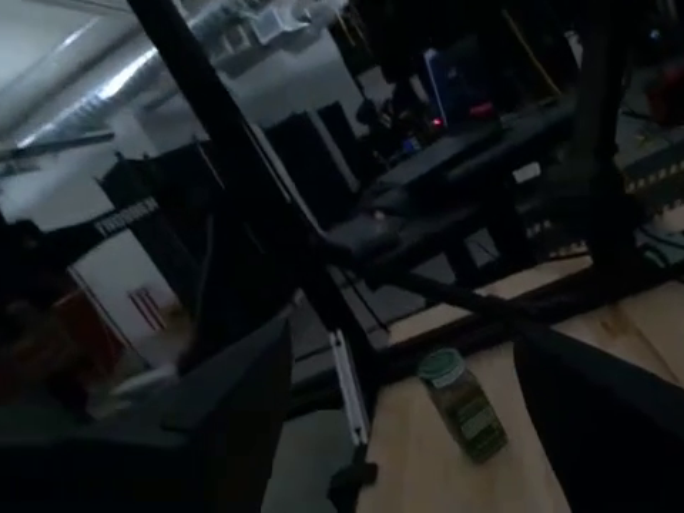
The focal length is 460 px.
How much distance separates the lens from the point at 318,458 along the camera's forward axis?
59.7cm

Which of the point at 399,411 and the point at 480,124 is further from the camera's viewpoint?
the point at 480,124

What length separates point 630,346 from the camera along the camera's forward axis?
1.547 ft

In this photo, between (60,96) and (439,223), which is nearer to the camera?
(439,223)

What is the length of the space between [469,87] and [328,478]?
3.145 ft

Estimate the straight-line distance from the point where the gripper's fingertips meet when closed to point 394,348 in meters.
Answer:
0.606

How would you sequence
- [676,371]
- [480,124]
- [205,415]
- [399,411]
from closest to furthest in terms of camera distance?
1. [205,415]
2. [676,371]
3. [399,411]
4. [480,124]

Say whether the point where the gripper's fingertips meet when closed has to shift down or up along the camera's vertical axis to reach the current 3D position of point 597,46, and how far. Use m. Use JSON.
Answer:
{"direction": "up", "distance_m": 0.269}

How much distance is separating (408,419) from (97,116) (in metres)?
4.432

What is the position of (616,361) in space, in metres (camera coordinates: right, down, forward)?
(0.049, 0.019, 0.081)

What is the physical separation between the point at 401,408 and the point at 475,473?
0.543 ft

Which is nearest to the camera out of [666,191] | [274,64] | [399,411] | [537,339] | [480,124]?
[537,339]

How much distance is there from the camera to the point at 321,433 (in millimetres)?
645

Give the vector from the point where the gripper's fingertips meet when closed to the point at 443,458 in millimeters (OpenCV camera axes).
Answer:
(89, 190, 368)

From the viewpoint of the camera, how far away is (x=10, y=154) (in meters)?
4.112

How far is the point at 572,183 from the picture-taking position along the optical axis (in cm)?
53.1

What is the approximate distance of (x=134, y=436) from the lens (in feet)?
0.190

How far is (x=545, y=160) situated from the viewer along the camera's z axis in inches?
38.82

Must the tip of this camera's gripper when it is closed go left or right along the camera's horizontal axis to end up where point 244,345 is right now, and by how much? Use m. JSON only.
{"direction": "left", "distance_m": 0.036}

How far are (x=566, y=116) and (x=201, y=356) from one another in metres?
0.866

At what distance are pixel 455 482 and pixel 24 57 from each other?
180.25 inches

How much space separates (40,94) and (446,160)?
421.1 cm

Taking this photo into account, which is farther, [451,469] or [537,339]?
[451,469]

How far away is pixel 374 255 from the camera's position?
1019 millimetres

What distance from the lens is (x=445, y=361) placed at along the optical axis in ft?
1.425

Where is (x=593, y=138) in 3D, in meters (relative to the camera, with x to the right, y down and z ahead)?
(0.294, -0.137, 0.526)

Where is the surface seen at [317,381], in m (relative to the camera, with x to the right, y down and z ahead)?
(-0.039, 0.200, 0.748)
